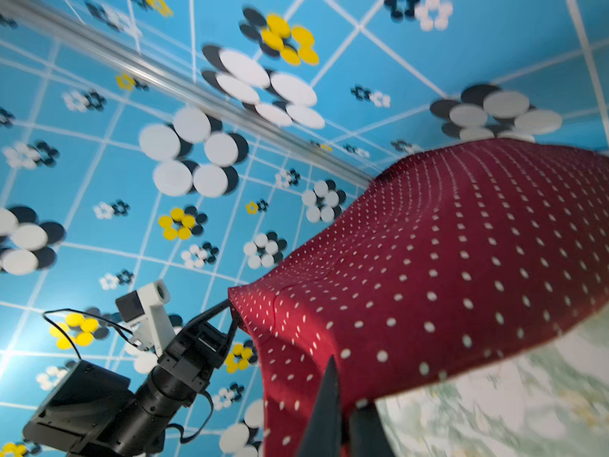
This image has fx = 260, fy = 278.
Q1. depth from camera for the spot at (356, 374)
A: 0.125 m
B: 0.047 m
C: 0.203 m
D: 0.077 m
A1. D

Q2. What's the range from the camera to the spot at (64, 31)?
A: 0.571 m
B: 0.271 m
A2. A

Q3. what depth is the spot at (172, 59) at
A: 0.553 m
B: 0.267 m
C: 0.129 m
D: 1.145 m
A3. A

